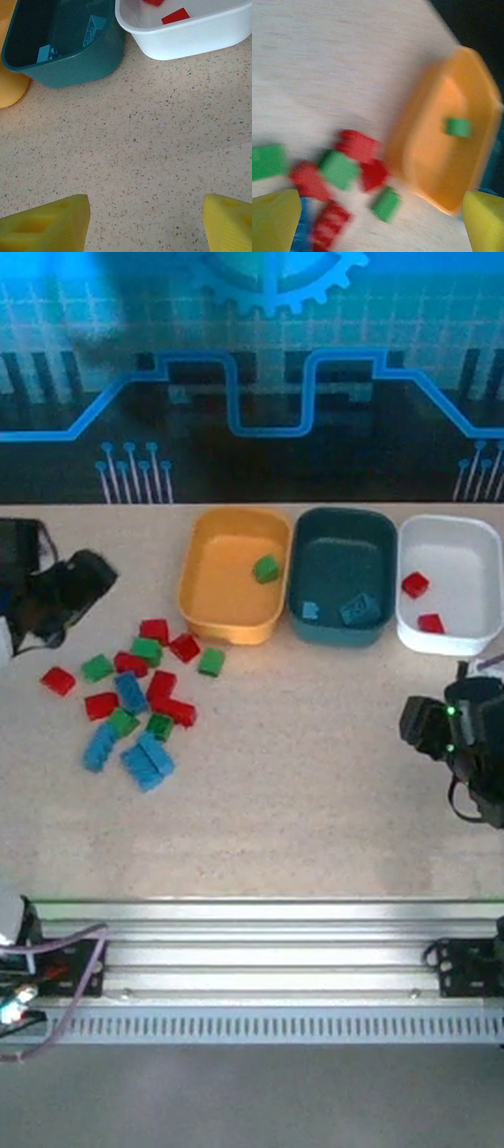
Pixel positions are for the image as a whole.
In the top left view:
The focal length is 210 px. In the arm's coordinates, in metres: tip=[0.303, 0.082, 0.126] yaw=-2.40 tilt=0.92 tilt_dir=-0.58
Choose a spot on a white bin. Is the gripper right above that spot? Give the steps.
White bin: pixel (194, 36)
Spot straight below the gripper: (184, 212)
Gap right in the image ≈ 0.034 m
Gap up in the image ≈ 0.164 m
Image right, in the arm's axes = (cos(yaw), sin(yaw)) = (cos(-2.40), sin(-2.40)) = (-0.737, -0.675)
Image up, in the arm's axes = (-sin(yaw), cos(yaw)) = (0.675, -0.737)
Move = gap right × image right + gap up × image up = 0.034 × (-0.737, -0.675) + 0.164 × (0.675, -0.737) = (0.086, -0.144) m
New position = tip + move = (0.303, 0.082) + (0.086, -0.144) = (0.389, -0.062) m
Length of the move = √(0.086² + (-0.144)²) = 0.168 m
Lined up (within 0.02 m)? 0.168 ≥ 0.02, so no
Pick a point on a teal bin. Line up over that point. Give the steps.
Teal bin: pixel (68, 68)
Spot straight below the gripper: (184, 212)
Gap right in the image ≈ -0.114 m
Gap up in the image ≈ 0.160 m
Image right, in the arm's axes = (cos(yaw), sin(yaw)) = (cos(-2.40), sin(-2.40)) = (-0.737, -0.675)
Image up, in the arm's axes = (-sin(yaw), cos(yaw)) = (0.675, -0.737)
Move = gap right × image right + gap up × image up = -0.114 × (-0.737, -0.675) + 0.160 × (0.675, -0.737) = (0.192, -0.041) m
New position = tip + move = (0.303, 0.082) + (0.192, -0.041) = (0.495, 0.041) m
Length of the move = √(0.192² + (-0.041)²) = 0.196 m
Already lined up (within 0.02 m)? 0.196 ≥ 0.02, so no
